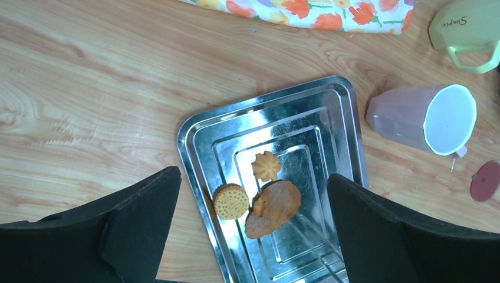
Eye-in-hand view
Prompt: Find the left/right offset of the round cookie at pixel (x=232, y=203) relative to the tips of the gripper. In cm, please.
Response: 3.1 cm to the left

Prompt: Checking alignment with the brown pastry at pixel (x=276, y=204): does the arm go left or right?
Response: Right

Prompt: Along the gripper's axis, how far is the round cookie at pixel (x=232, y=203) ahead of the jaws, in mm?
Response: 77 mm

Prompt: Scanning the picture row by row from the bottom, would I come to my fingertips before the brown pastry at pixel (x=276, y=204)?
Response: No

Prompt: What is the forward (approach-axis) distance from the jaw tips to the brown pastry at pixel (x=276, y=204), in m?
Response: 0.079 m

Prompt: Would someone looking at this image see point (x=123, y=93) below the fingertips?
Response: No

